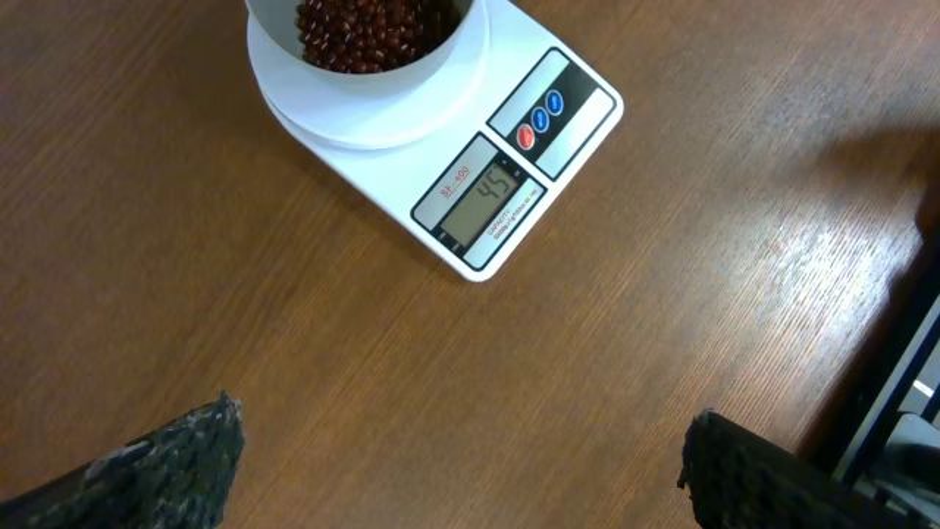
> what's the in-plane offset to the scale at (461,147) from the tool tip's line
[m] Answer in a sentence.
To center the scale on the tool axis, the gripper moves 0.005 m left and 0.009 m up.
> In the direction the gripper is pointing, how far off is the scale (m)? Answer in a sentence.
Depth-wise, along the approach, the scale lies in front of the fingers by 0.221 m.
